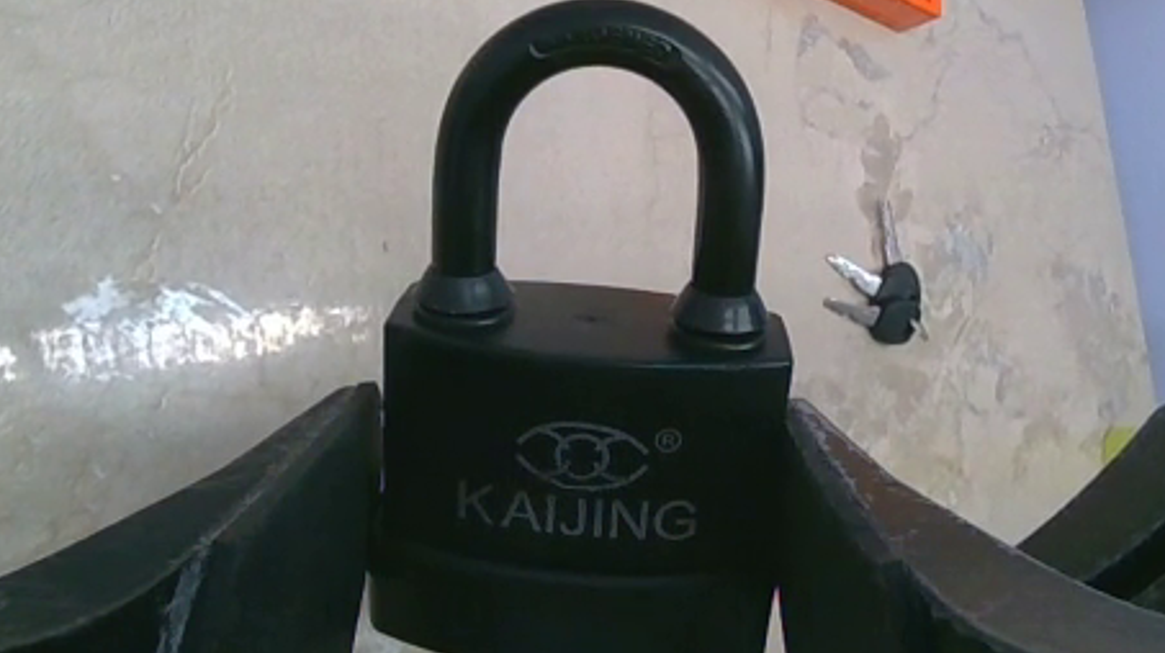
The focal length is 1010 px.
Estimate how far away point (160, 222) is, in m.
0.26
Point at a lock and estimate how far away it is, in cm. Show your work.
Location: (587, 433)
Endpoints: (385, 324), (788, 350)
Size in the image = √((788 - 385)² + (350 - 324)²) = 404 px
Physical size ≈ 5.1 cm
Distance = focal length × physical size / size in the image = 1010 × 5.1 / 404 = 12.8 cm
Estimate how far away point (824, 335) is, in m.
0.43
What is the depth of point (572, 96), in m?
0.36
